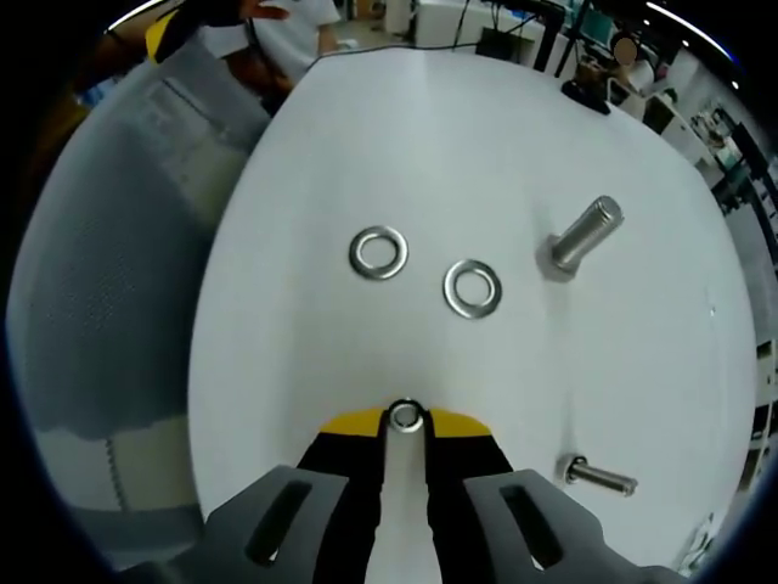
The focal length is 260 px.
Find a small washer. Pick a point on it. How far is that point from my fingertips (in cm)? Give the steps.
Where the fingertips would meet: pixel (406, 414), depth ≈ 12.5 cm
Small washer: pixel (373, 273), depth ≈ 14.7 cm
Forward = object depth − fingertip depth = 14.7 − 12.5 = 2.2 cm
Right of the fingertips ≈ -1.8 cm
Down from the fingertips ≈ -7.5 cm
Distance = √(forward² + right² + down²) = √(2.2² + (-1.8)² + (-7.5)²) = 8.0 cm
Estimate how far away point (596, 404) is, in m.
0.12
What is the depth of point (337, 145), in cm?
18.7
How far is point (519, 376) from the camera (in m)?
0.13
